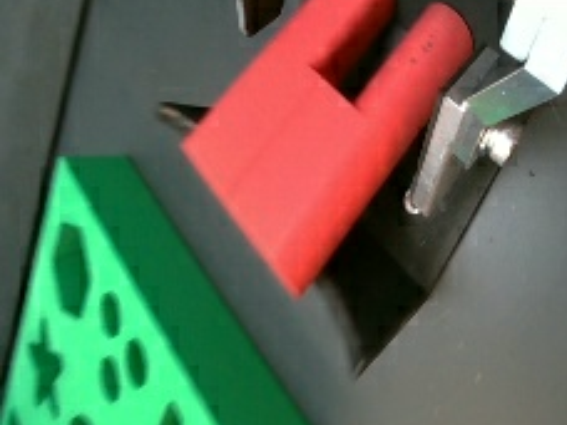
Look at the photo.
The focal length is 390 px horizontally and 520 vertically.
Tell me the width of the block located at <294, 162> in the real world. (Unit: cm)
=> 6 centimeters, roughly.
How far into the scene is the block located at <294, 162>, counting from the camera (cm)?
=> It's about 14 centimeters away.
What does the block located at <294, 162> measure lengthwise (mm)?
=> 101 millimeters end to end.
